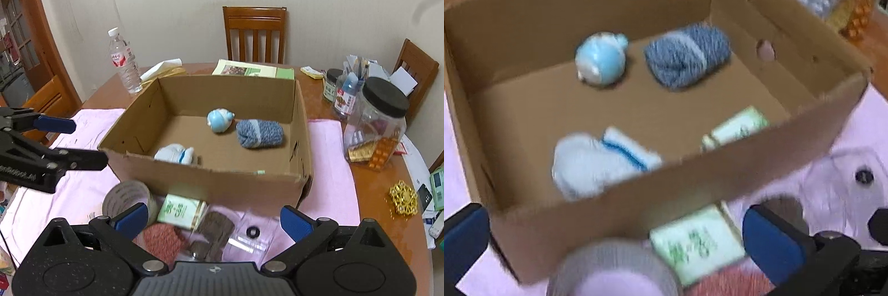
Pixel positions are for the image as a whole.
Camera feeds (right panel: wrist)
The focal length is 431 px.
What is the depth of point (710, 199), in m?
0.289
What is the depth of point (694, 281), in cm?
26.7
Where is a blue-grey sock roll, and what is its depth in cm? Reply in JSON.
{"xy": [688, 56], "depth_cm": 38.4}
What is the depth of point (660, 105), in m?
0.398
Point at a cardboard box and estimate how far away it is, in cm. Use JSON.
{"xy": [673, 199], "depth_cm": 26.0}
